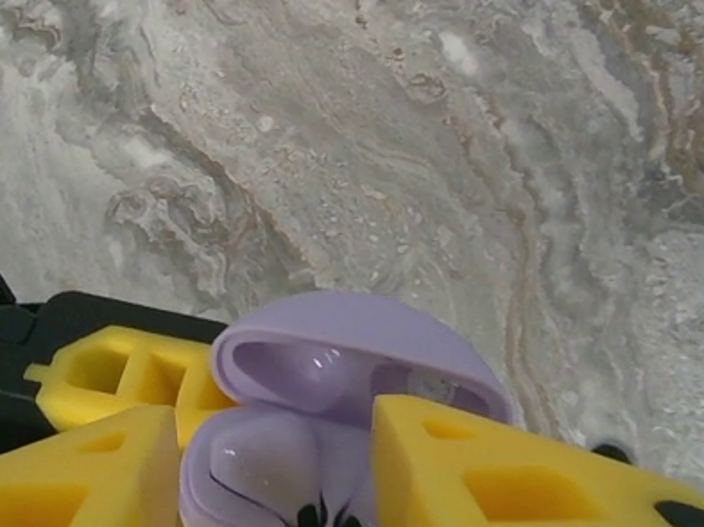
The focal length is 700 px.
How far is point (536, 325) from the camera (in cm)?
30.3
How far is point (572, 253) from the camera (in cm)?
30.9
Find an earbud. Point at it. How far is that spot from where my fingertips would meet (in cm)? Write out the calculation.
Where the fingertips would meet: at (273, 432), depth ≈ 9.3 cm
Earbud: at (266, 457), depth ≈ 10.6 cm
Forward = object depth - fingertip depth = 10.6 - 9.3 = 1.3 cm
Right of the fingertips ≈ -0.1 cm
Down from the fingertips ≈ 0.9 cm
Straight-line distance = √(forward² + right² + down²) = √(1.3² + (-0.1)² + 0.9²) = 1.6 cm
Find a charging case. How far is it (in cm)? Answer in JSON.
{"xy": [312, 355], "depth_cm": 11.0}
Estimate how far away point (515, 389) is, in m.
0.295
